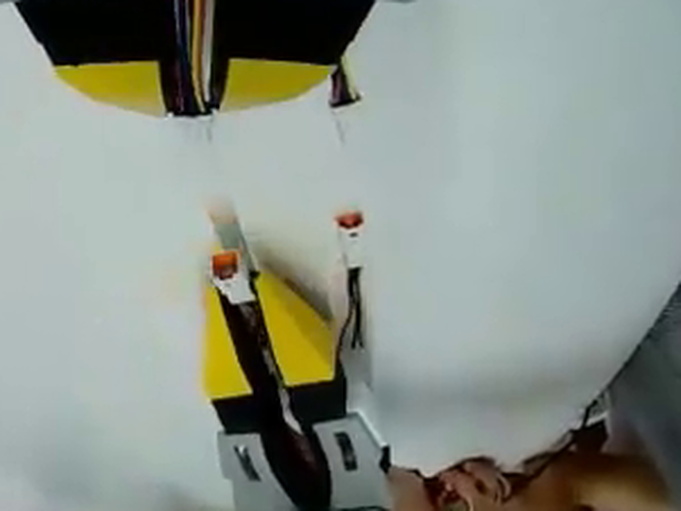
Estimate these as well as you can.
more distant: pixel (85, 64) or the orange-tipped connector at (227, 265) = the orange-tipped connector at (227, 265)
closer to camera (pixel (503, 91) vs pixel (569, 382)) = pixel (503, 91)
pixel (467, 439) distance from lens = 0.432 meters
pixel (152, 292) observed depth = 0.207 meters
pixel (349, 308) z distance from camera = 0.238 meters
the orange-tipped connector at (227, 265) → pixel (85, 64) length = 0.112 meters
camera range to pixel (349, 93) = 0.151 meters
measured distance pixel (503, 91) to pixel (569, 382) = 0.293 meters
